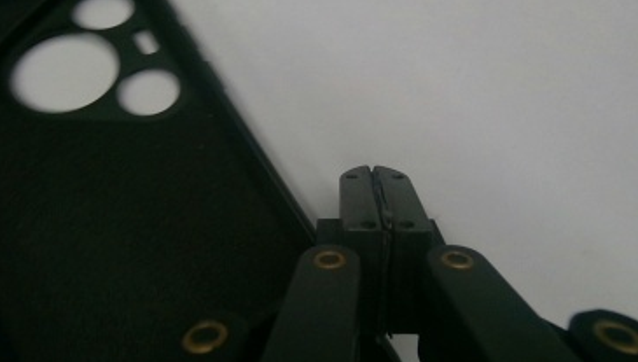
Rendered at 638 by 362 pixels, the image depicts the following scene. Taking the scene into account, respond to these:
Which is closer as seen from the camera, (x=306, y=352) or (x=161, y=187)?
(x=306, y=352)

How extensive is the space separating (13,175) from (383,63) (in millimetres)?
114

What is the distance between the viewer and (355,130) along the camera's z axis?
0.415 ft

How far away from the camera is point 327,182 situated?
119 mm

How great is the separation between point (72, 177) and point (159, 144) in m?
0.021

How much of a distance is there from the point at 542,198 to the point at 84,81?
151 mm

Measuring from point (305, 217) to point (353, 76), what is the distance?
61 mm

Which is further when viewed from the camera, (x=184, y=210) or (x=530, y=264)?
(x=530, y=264)

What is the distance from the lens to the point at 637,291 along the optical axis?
0.117m

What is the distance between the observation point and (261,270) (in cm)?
9.3

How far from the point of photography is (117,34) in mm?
126

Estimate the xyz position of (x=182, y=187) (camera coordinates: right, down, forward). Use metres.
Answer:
(-0.034, 0.002, 0.097)

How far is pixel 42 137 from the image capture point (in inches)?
3.88

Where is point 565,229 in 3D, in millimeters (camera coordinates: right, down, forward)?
(82, 16, 122)

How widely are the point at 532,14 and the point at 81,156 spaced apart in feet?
0.569

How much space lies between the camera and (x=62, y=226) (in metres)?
0.091

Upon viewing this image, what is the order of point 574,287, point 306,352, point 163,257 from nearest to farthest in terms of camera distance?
point 306,352 < point 163,257 < point 574,287

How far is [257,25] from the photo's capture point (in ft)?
0.450

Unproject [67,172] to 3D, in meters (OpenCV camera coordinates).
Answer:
(-0.062, -0.002, 0.096)

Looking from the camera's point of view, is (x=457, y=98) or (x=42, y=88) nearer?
(x=42, y=88)

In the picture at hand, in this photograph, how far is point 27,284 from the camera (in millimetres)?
86

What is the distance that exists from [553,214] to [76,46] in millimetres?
164

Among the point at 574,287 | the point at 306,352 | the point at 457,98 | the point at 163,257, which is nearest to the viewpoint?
the point at 306,352
